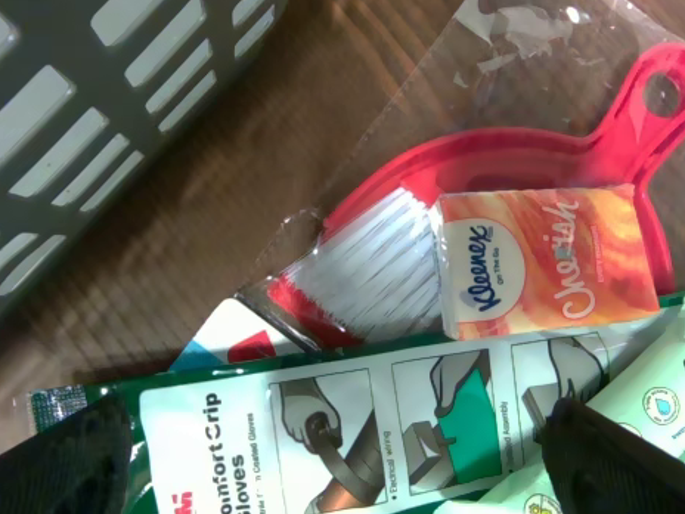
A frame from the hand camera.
* **closer to camera (the red brush at pixel 359,290 vs the orange-and-white packet at pixel 544,266):** the orange-and-white packet
* **the orange-and-white packet at pixel 544,266 estimated length:** 7.6 cm
* **width of the orange-and-white packet at pixel 544,266:** 5.2 cm
